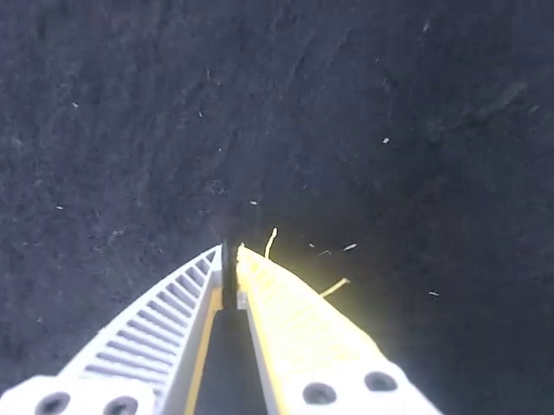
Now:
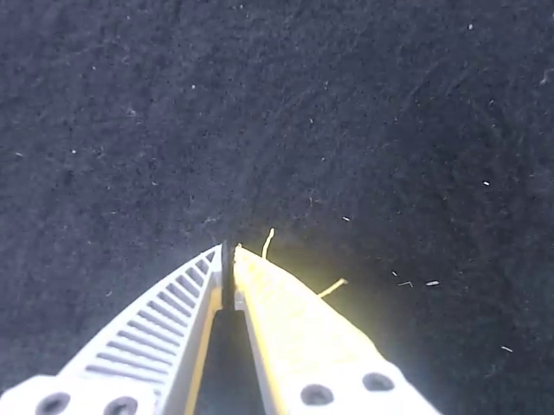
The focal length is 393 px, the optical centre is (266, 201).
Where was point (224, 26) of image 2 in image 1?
[93, 37]
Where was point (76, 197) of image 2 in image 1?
out of view
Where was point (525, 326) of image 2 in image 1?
[447, 267]
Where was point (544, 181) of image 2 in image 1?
[442, 126]
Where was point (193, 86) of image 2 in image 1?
[75, 104]
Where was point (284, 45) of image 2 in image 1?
[157, 44]
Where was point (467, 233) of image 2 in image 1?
[374, 192]
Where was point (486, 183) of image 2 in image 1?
[384, 140]
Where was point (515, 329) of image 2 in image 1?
[437, 272]
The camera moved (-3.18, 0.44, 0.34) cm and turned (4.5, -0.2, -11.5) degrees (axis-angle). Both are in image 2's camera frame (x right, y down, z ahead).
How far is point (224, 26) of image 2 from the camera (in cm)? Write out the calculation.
In image 1: (93, 37)
Lens distortion: small
With the camera's turn undone = (93, 37) rotated by (-4.5, 0.2, 11.5) degrees = (132, 43)
Shift in x = 132 - 224 = -92 px
Pixels from centre = 132 - 266 = -134 px
Depth = (focal length * move right - pixels from centre * move ahead) / shift = (393 * (-3.18) - (-134) * 0.34) / (-92) = (-1249.74 - (-45.56)) / (-92) = -1204.18 / (-92) = 13.1 cm
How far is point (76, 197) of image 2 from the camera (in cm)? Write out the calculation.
In image 1: out of view, so can't triangulate
Depth ≈ 12.6 cm
